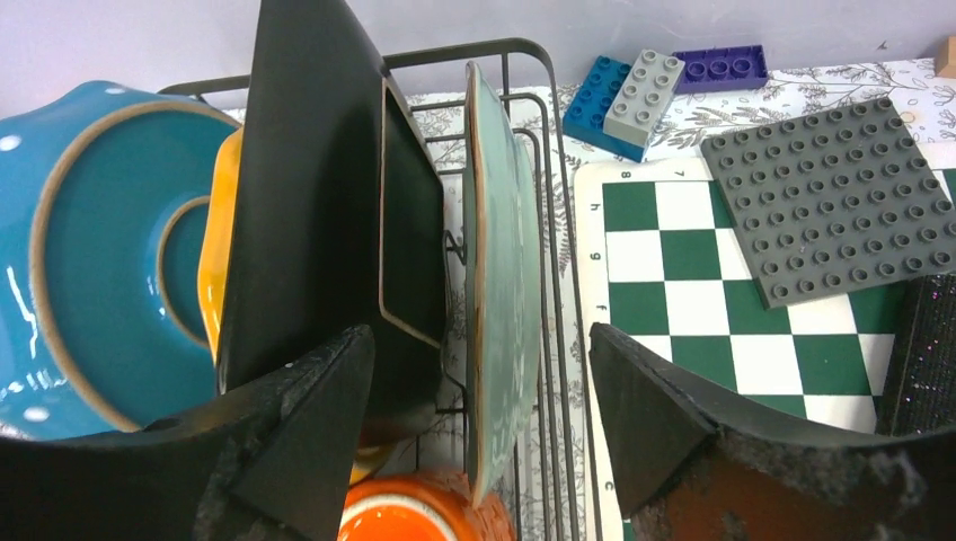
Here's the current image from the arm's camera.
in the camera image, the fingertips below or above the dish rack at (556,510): Above.
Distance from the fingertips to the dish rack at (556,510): 8 inches.
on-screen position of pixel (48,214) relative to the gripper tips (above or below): Above.
